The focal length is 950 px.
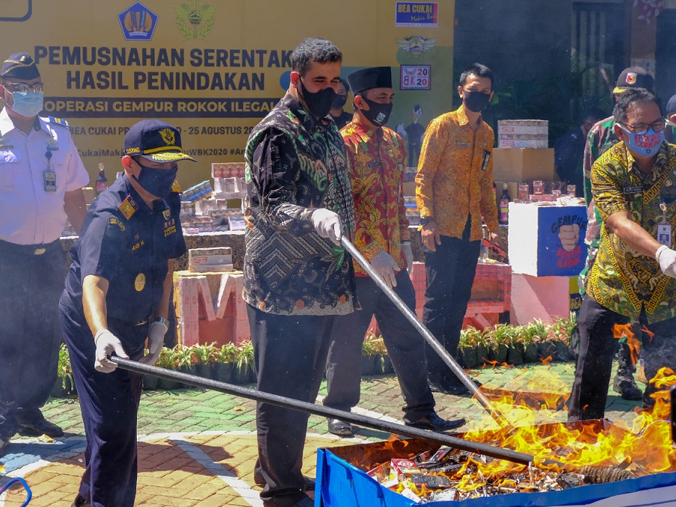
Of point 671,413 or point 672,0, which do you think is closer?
point 671,413

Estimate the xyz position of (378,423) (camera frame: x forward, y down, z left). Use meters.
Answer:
(3.30, 0.59, -0.14)

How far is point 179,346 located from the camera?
746 centimetres

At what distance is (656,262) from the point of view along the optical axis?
17.5 ft

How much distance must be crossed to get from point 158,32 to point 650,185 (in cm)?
677

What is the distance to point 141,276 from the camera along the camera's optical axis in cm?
432

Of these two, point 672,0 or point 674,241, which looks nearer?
point 674,241

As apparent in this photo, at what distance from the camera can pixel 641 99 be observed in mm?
5412

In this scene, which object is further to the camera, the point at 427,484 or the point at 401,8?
the point at 401,8

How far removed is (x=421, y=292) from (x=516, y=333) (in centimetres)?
88

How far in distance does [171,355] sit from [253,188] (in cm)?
291

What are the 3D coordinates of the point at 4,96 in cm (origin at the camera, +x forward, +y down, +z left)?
(611, -102, 216)

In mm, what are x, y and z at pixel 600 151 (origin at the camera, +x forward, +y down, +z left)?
(7245, -774, -1987)

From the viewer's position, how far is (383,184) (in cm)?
609

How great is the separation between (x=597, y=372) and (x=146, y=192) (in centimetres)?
276

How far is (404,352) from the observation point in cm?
620

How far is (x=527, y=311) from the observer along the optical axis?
8.62 meters

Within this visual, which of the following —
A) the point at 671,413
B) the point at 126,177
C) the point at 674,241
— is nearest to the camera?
the point at 671,413

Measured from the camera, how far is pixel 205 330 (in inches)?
298

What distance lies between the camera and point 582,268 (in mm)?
8561

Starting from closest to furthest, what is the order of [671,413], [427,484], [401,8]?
[671,413]
[427,484]
[401,8]

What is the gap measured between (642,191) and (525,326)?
124 inches

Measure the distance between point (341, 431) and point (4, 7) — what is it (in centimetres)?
633
